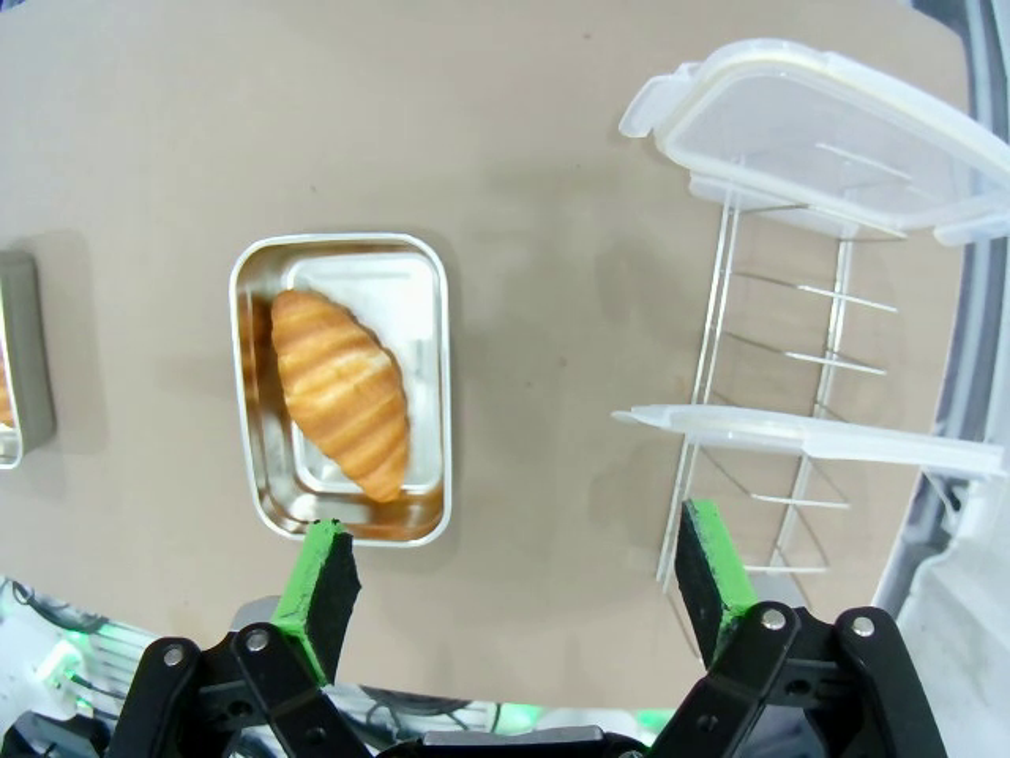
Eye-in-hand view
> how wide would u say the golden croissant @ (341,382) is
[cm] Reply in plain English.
The golden croissant @ (341,382) has a width of 7.0 cm.
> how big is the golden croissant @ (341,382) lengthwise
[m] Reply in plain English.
The longest visible dimension of the golden croissant @ (341,382) is 0.124 m.
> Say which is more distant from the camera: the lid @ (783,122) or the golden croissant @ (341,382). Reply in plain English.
Comparing the lid @ (783,122) with the golden croissant @ (341,382), the object at greater depth is the golden croissant.
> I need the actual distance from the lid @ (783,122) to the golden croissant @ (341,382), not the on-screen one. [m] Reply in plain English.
The lid @ (783,122) and the golden croissant @ (341,382) sit about 0.272 m from each other.
